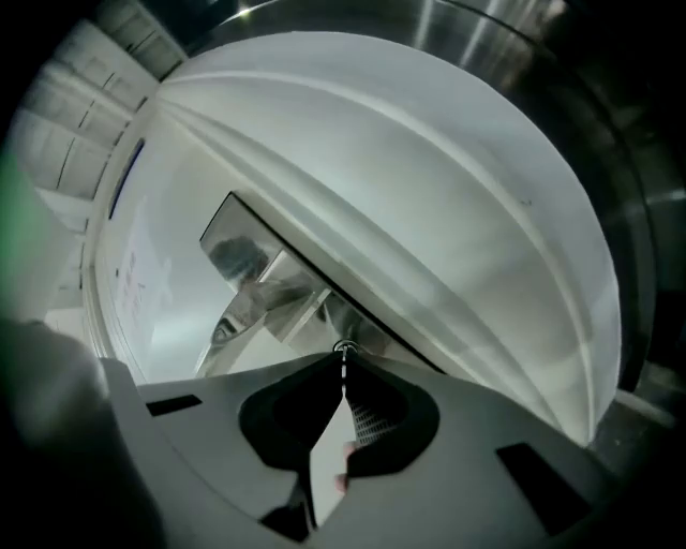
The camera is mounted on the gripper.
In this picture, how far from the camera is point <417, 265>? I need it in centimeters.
About 9.7cm from the camera.
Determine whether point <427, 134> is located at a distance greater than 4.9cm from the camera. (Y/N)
Y
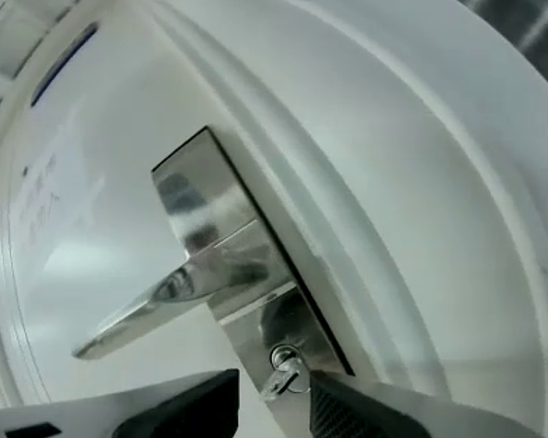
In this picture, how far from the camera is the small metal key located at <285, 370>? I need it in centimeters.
About 11.9cm from the camera.
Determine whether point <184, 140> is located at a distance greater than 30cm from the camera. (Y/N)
N
